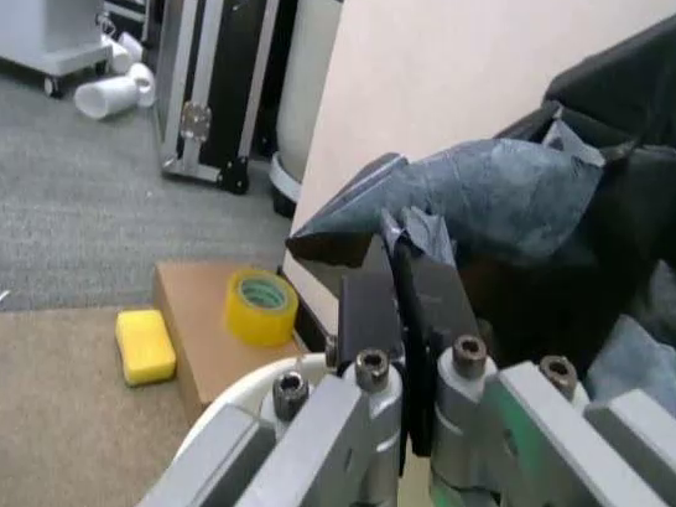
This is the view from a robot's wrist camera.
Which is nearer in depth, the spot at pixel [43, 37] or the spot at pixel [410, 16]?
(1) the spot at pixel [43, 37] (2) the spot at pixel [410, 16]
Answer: 2
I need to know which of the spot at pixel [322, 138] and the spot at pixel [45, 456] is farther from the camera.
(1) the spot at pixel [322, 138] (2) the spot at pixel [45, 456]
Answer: 1
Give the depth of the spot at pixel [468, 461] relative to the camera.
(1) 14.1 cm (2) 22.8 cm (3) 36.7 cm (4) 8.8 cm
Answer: 4
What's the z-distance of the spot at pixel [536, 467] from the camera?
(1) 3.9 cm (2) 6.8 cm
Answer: 2
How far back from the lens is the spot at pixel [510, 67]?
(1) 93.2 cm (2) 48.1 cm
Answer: 2
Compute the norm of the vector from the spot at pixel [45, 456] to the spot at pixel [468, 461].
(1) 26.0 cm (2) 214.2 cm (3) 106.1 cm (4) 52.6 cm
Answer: 4
